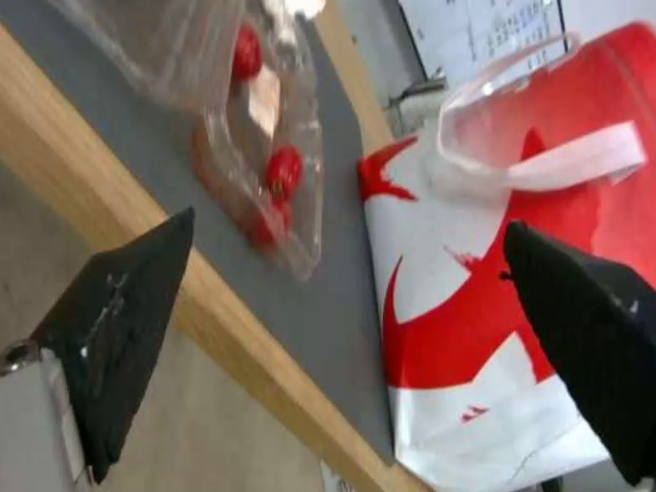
farther object (pixel (142, 484) | pixel (604, 79)): pixel (142, 484)
3D dist pixel (510, 199) to pixel (367, 457): 19.6 centimetres
Euclidean distance pixel (377, 75) to pixel (604, 79): 313.6 centimetres
depth of pixel (1, 132): 14.3 centimetres
